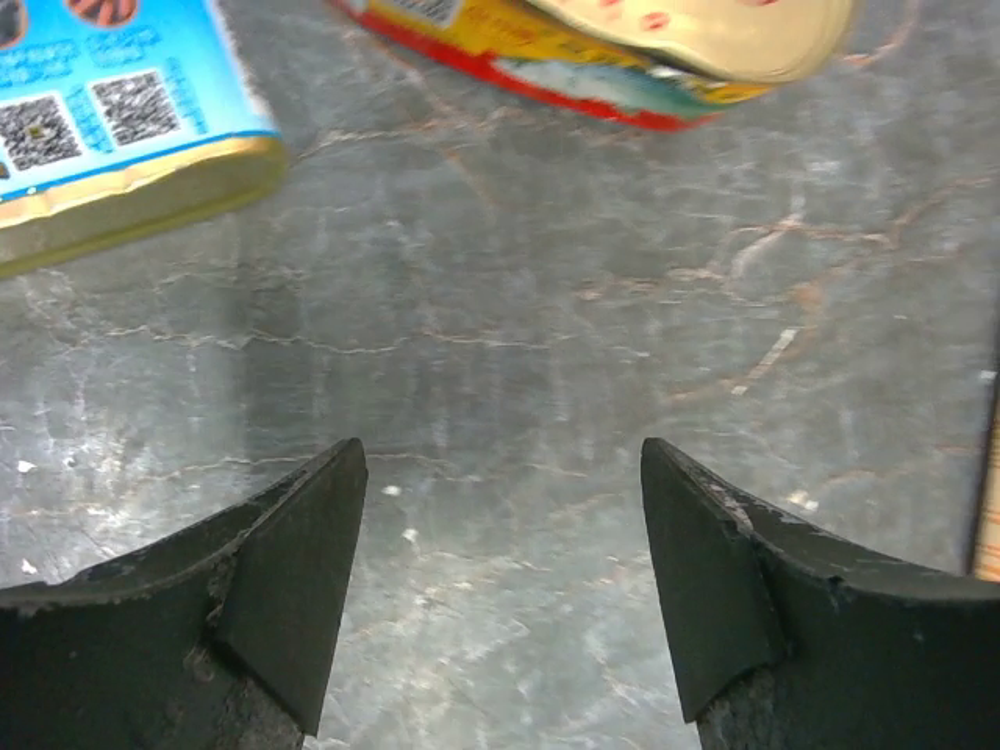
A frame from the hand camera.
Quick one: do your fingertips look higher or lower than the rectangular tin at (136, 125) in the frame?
lower
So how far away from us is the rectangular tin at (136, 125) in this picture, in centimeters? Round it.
10
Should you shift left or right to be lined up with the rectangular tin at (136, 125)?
left
